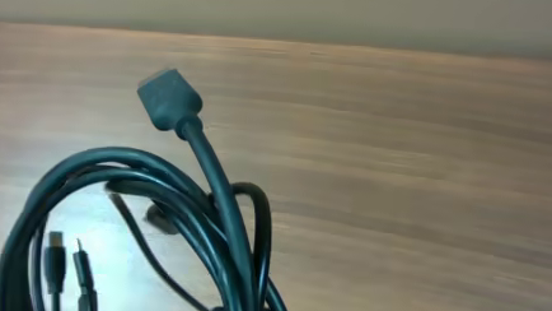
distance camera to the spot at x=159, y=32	578 mm
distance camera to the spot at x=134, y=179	109 mm
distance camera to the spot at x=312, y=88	495 mm
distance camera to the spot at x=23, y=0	593 mm
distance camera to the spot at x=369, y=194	422 mm
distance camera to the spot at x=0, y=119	529 mm
